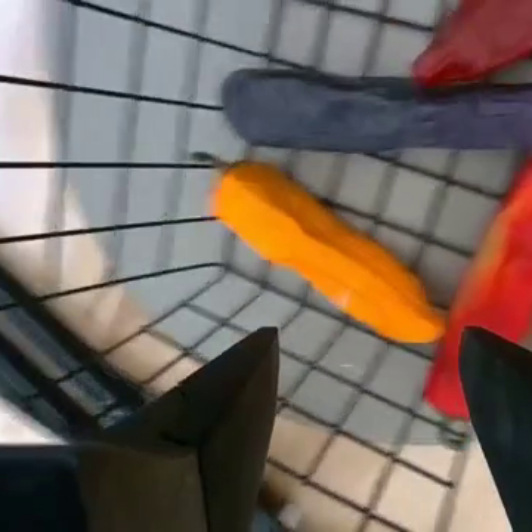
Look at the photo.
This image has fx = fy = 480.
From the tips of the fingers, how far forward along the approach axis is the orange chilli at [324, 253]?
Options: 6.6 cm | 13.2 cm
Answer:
13.2 cm
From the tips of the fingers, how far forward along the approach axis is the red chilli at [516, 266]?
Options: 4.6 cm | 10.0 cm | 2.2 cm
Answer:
10.0 cm
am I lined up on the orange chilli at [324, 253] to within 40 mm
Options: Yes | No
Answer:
Yes
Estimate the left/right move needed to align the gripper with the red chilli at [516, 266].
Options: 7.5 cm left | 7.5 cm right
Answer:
7.5 cm right
